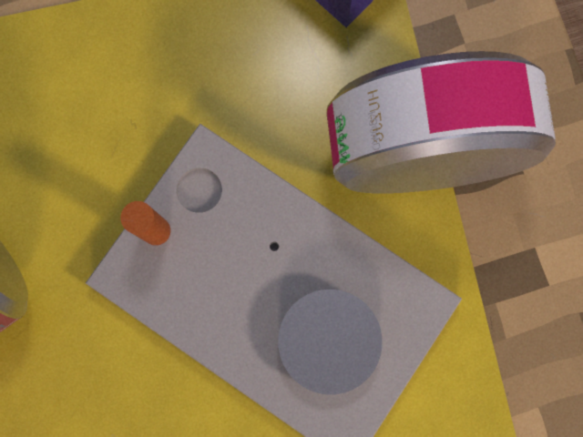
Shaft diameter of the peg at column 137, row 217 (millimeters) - 13 mm
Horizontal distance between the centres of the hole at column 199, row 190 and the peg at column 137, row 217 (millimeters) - 25 mm
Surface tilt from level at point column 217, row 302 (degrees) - 0°
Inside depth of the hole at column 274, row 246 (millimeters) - 6 mm
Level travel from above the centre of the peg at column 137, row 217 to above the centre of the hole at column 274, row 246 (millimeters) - 51 mm
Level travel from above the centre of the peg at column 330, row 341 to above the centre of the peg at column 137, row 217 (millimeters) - 87 mm
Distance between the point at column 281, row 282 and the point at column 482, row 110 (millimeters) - 114 mm
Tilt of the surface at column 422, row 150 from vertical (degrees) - 42°
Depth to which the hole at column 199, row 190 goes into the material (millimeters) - 4 mm
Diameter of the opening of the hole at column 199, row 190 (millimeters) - 20 mm
